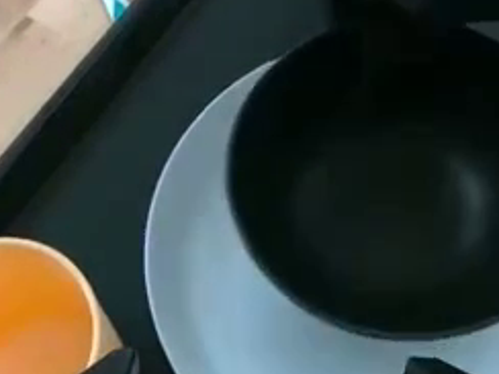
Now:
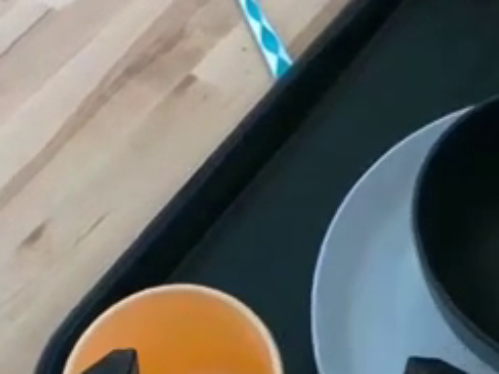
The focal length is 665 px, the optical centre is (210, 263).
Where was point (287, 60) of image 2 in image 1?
[123, 2]
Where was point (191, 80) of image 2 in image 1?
[28, 23]
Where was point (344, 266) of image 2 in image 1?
[176, 213]
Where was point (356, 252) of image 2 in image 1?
[188, 198]
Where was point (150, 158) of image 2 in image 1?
out of view
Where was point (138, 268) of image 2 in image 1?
out of view
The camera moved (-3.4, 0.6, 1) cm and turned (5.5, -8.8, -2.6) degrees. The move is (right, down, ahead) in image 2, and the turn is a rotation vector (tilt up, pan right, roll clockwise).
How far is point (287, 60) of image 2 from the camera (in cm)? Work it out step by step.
Same point in image 1: (123, 2)
Lens distortion: small
Corrected for the turn = (123, 2) rotated by (-5.5, 8.8, 2.6) degrees = (237, 74)
Disparity in x = 237 − 287 = -50 px
Pixels from centre = 237 − 210 = 27 px
Depth = (focal length × move right − pixels from centre × move ahead) ÷ disparity = (665 × (-3.4) − 27 × 1) ÷ (-50) = (-2261 − 27) ÷ (-50) = -2288 ÷ (-50) = 45.8 cm
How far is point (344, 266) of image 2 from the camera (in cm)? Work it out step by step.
Same point in image 1: (176, 213)
Lens distortion: small
Corrected for the turn = (176, 213) rotated by (-5.5, 8.8, 2.6) degrees = (279, 278)
Disparity in x = 279 − 344 = -65 px
Pixels from centre = 279 − 210 = 69 px
Depth = (focal length × move right − pixels from centre × move ahead) ÷ disparity = (665 × (-3.4) − 69 × 1) ÷ (-65) = (-2261 − 69) ÷ (-65) = -2330 ÷ (-65) = 35.8 cm
